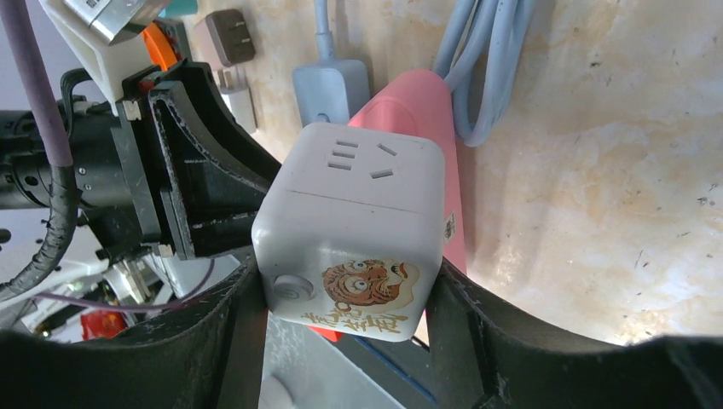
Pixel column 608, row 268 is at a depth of 7.6 inches.
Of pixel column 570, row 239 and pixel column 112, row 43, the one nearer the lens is pixel column 112, row 43.
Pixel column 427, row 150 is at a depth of 5.0 inches.
